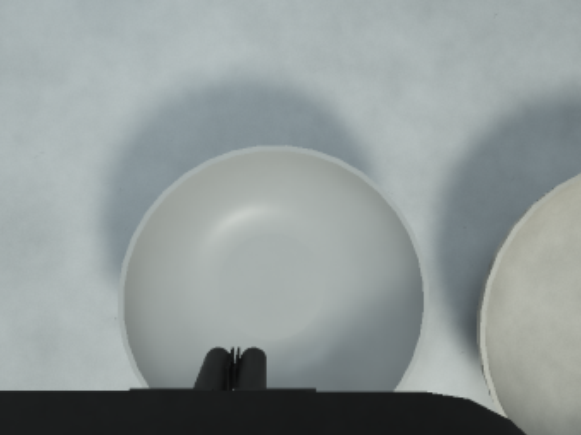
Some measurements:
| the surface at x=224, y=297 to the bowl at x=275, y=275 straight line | 0.04 m. |
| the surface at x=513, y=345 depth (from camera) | 0.32 m. |
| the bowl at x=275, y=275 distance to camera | 0.31 m. |
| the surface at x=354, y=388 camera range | 0.29 m. |
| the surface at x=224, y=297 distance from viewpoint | 0.31 m. |
